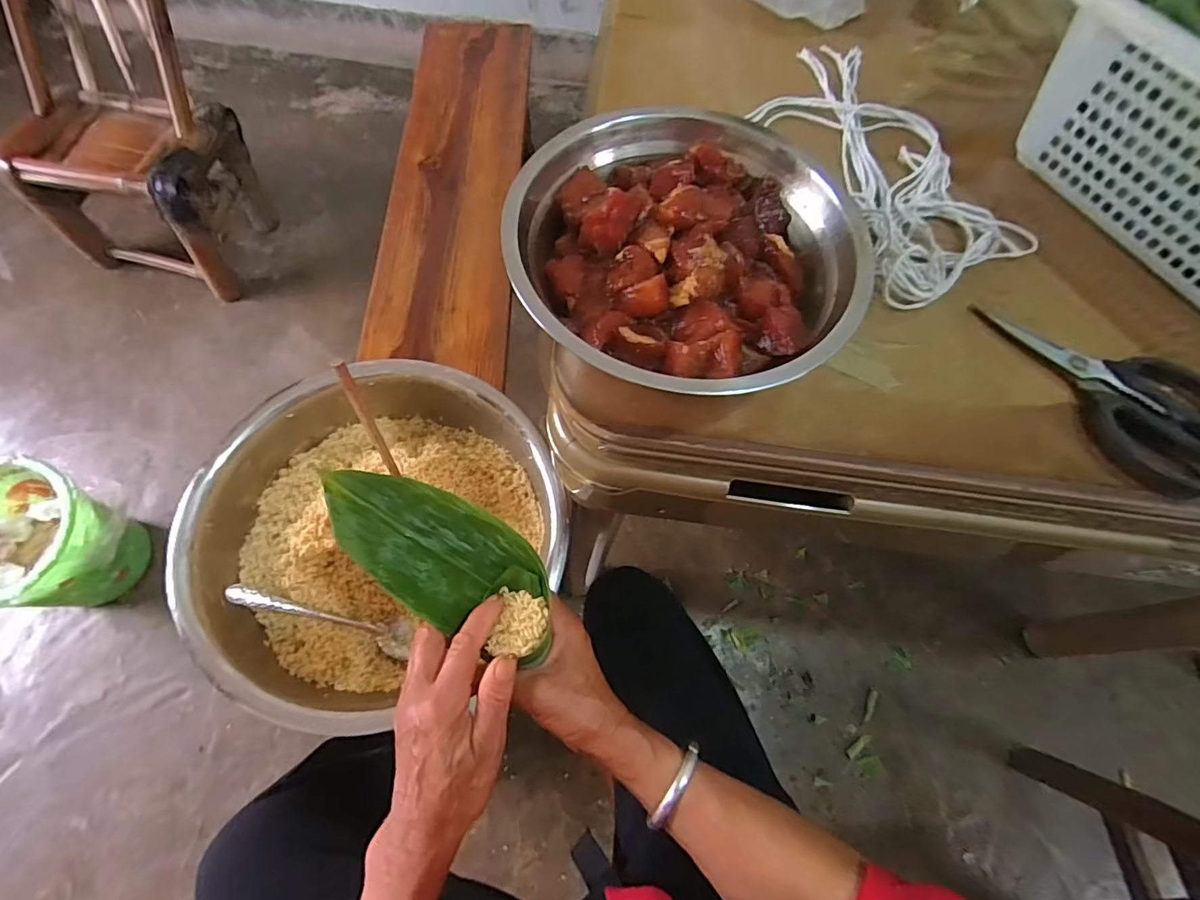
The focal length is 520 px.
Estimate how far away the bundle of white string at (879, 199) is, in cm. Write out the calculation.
Endpoints: (803, 47), (999, 260)
Physical size ≈ 23.2 cm
Size in pixels = √((999 - 803)² + (260 - 47)²) = 289 px
Depth = focal length · physical size / size in pixels = 520 · 23.2 / 289 = 41.7 cm
